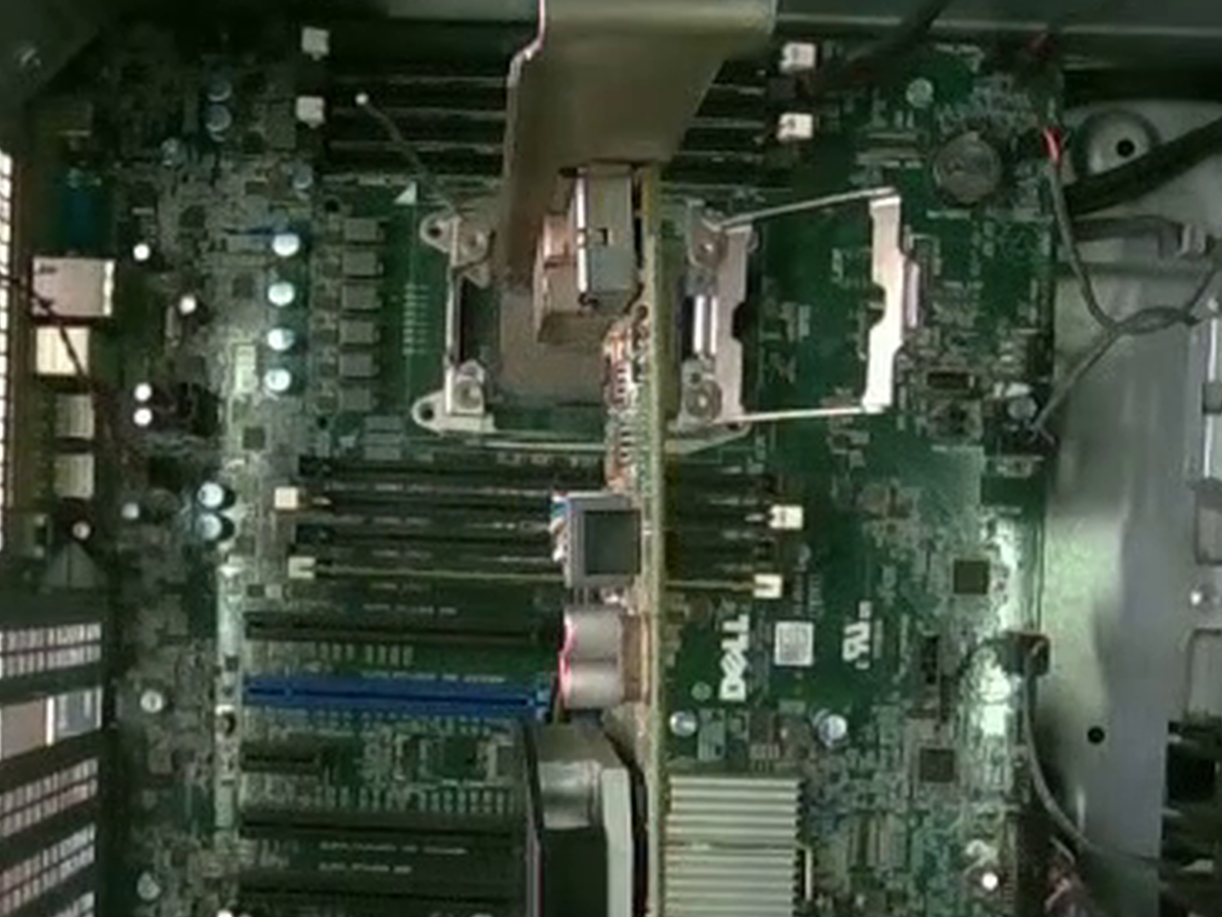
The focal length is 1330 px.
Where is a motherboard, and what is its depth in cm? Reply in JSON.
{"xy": [334, 488], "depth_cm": 40.8}
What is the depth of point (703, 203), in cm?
40.2
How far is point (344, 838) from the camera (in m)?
0.413
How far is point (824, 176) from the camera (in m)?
0.404
